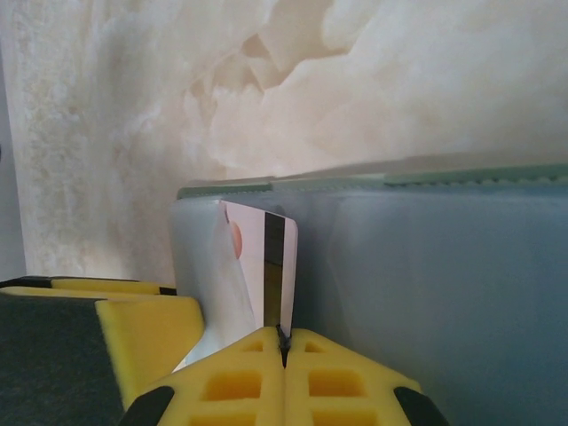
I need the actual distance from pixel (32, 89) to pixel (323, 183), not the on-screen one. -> 0.390 m.
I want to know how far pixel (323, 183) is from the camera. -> 0.103 m.
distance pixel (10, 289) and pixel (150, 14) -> 0.136 m.
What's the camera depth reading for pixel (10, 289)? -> 0.118 m.
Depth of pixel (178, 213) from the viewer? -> 0.161 m.
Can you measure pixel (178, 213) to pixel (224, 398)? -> 0.104 m.
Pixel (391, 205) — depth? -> 0.087 m.
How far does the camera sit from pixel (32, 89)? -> 0.356 m.
